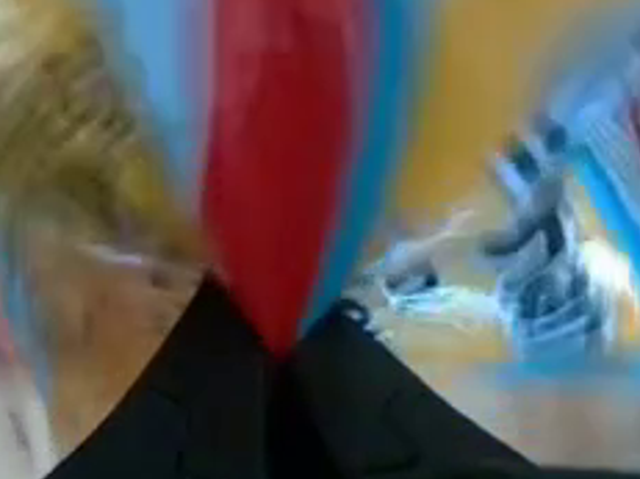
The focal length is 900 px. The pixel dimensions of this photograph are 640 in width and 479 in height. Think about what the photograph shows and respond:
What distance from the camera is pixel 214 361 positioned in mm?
80

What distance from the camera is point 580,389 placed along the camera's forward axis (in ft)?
1.263

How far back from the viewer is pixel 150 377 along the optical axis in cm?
7.6

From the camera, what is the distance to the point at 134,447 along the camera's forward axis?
0.064 meters

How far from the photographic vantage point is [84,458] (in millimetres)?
62

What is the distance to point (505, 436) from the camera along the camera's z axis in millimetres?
366
